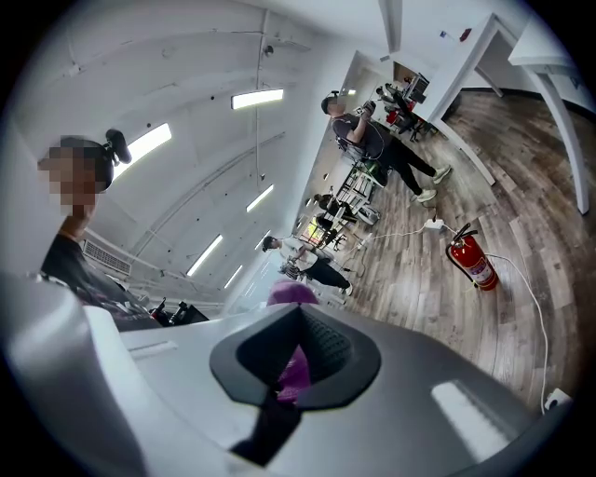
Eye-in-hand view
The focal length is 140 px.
1. Give the depth of the point at (x=391, y=170) relative to the camera.
(a) 3.45 m
(b) 5.95 m
(c) 2.00 m
(a)
2. Looking at this photo, is the point at (x=404, y=253) or the point at (x=191, y=239) farther from where the picture was taken?
(a) the point at (x=404, y=253)
(b) the point at (x=191, y=239)
(b)
3. What's the camera's distance to the point at (x=266, y=130)?
(a) 3.10 m
(b) 10.52 m
(c) 5.71 m
(a)
4. Looking at this photo, is the point at (x=288, y=116) or the point at (x=431, y=222) farther from where the picture was taken?
(a) the point at (x=288, y=116)
(b) the point at (x=431, y=222)
(a)
